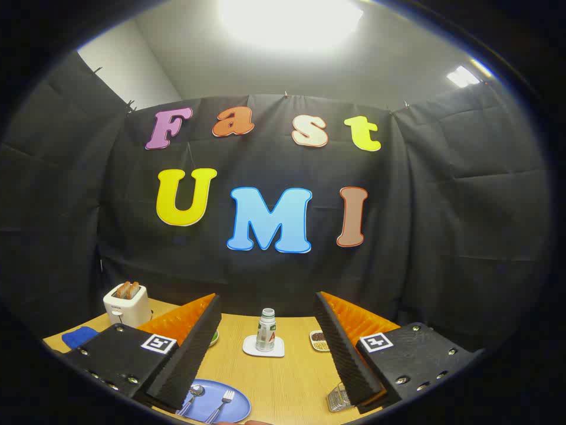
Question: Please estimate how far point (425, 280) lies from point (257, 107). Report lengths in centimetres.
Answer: 124.1

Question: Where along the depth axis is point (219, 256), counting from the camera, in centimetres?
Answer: 73.8

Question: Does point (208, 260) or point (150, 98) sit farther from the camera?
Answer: point (150, 98)

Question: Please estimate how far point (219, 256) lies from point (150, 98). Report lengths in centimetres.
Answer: 154.7

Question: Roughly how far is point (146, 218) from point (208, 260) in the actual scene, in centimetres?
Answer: 36.7

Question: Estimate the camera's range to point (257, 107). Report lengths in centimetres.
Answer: 81.0

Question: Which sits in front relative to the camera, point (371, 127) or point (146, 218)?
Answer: point (146, 218)

